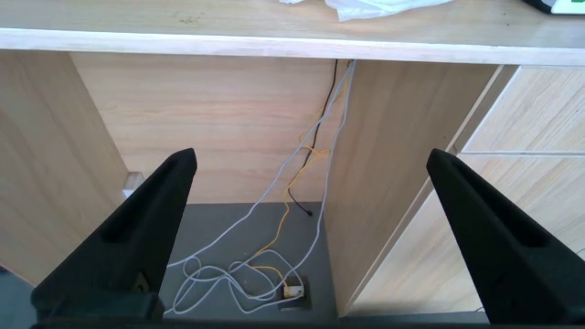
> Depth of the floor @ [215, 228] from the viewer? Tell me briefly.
It's about 48.5 in away.
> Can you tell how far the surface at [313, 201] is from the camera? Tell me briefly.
Around 52.1 in.
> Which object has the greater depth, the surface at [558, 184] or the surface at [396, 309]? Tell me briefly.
The surface at [396, 309] is further away.
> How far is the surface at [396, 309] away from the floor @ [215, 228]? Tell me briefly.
Estimated: 28.3 in.
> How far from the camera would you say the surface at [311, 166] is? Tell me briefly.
45.4 in, roughly.
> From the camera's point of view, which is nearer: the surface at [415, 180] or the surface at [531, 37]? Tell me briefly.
Closer: the surface at [531, 37]
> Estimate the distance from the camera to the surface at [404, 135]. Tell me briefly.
It's roughly 22.2 in from the lens.
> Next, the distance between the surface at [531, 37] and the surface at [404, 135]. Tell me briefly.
10.6 in
